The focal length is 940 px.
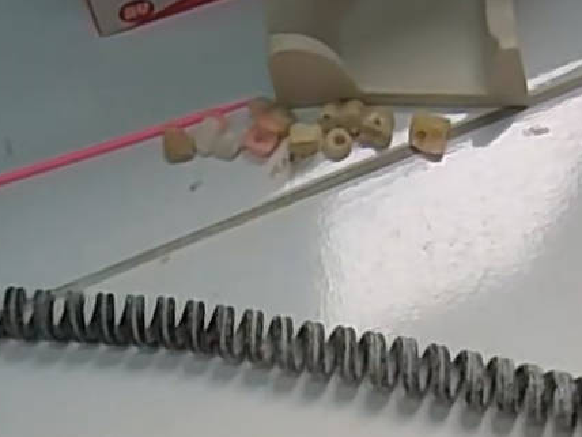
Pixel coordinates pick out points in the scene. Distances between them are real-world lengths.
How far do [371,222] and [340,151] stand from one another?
0.028m

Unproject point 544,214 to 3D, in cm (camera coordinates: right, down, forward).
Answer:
(8.6, -0.1, 31.2)

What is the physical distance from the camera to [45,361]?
296mm

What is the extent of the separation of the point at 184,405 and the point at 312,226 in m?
0.069

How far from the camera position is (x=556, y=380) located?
27.5cm

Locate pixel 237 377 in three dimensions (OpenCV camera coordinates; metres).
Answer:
(-0.016, 0.047, 0.292)

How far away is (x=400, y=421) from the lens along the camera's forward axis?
0.936 feet

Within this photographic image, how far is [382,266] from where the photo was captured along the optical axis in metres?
0.303

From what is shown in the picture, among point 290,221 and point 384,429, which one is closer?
point 384,429

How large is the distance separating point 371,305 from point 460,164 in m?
0.062

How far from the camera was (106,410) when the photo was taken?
0.288 m

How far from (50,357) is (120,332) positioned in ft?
0.077

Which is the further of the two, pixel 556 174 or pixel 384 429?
pixel 556 174

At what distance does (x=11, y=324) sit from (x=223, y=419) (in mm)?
68

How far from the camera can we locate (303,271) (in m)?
0.302

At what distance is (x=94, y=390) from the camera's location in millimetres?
291

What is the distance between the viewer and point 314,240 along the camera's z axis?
309 mm

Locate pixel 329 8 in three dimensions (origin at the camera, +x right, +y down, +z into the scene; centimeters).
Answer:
(1.4, -7.5, 33.1)

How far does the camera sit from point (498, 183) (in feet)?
1.041

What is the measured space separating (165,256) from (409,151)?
0.089 metres
